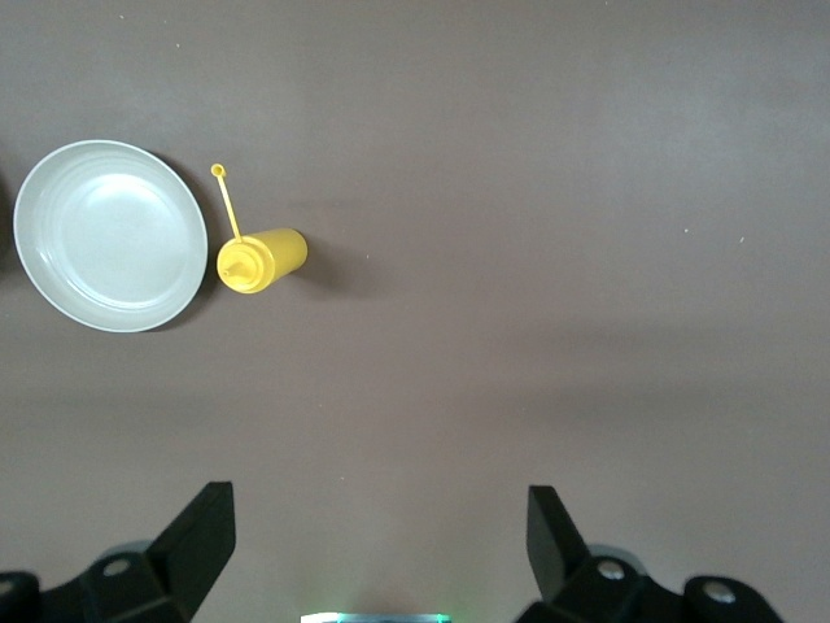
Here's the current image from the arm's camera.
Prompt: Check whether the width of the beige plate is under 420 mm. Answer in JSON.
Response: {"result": true}

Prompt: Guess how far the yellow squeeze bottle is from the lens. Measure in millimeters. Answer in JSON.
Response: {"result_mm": 412}

